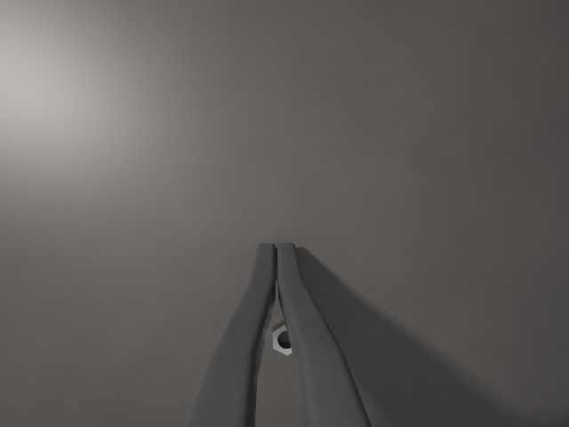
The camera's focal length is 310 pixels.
* **point <465, 222>–the nut at <277, 342> distance:** 4.2 in
* **distance from camera to point <192, 140>:** 5.7 in
* **the nut at <277, 342> camera depth:** 5.6 in
